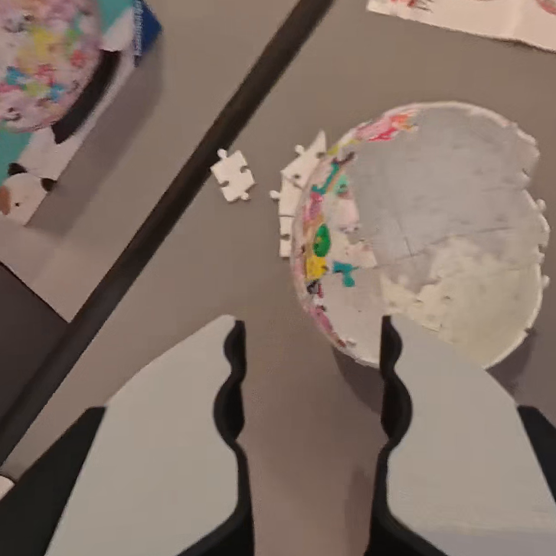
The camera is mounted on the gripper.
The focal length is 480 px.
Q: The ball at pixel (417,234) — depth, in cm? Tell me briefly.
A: 25.2 cm.
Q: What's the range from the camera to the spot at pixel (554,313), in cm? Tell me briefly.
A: Maybe 27.3 cm.
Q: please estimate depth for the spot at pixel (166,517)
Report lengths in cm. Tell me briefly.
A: It's about 6.7 cm away.
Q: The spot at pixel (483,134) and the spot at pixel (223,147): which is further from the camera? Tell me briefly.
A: The spot at pixel (223,147) is the more distant one.
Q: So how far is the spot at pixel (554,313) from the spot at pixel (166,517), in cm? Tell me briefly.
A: Just about 27.6 cm.
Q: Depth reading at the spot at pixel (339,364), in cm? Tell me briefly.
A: The depth is 30.5 cm.
